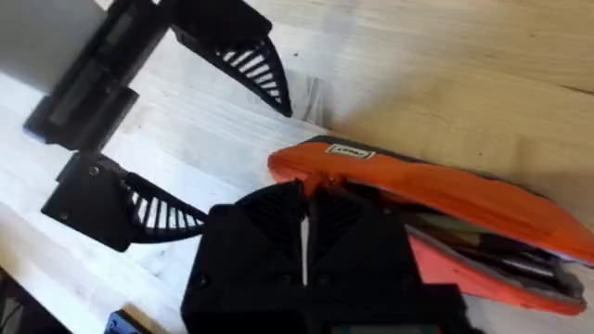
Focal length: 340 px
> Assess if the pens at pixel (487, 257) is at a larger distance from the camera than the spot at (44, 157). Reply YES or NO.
NO.
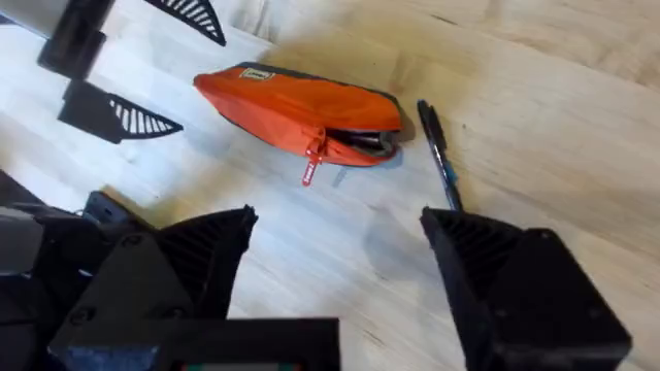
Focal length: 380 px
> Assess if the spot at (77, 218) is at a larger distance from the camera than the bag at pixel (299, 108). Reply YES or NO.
YES.
